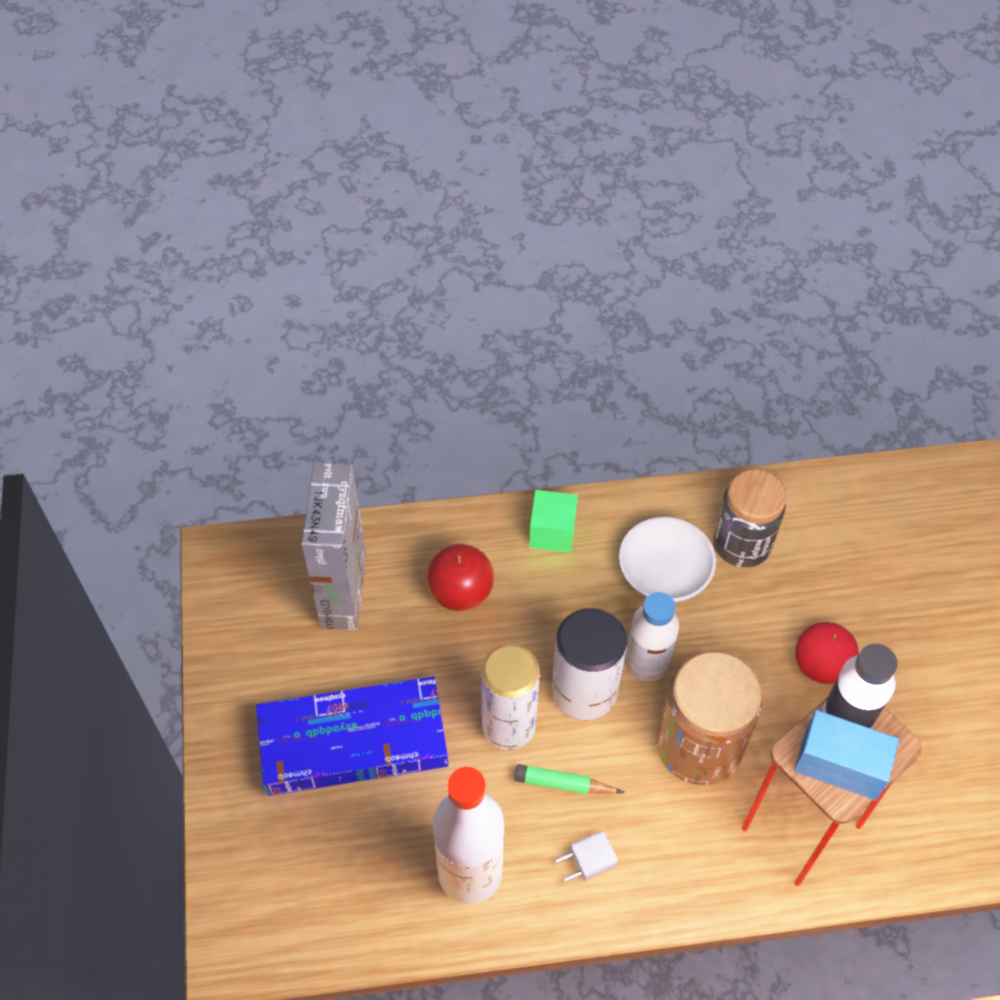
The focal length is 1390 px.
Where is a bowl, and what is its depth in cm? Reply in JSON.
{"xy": [667, 558], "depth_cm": 146.8}
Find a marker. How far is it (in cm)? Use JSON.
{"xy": [561, 780], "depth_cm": 132.4}
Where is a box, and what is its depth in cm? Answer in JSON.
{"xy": [334, 545], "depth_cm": 127.7}
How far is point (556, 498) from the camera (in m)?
1.459
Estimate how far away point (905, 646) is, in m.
1.420
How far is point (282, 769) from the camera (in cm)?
131.2
